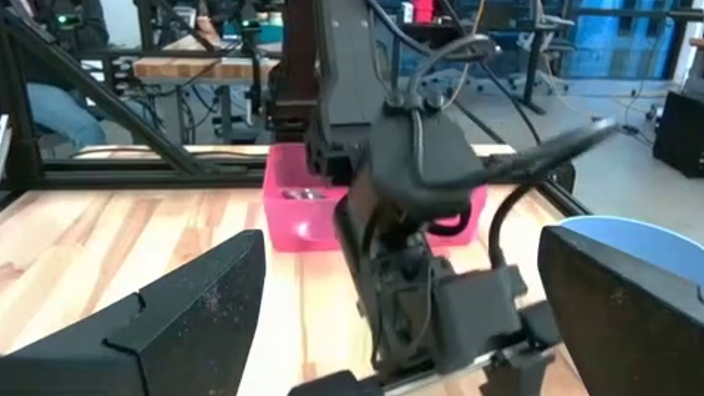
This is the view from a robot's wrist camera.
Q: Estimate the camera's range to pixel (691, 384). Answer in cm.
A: 7 cm
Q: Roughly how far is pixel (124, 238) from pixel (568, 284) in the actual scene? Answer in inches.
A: 22 in
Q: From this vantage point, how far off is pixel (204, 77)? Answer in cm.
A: 164 cm
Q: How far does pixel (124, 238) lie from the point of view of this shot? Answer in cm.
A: 56 cm
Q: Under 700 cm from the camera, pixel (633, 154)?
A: yes
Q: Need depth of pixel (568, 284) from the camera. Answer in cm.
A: 10 cm
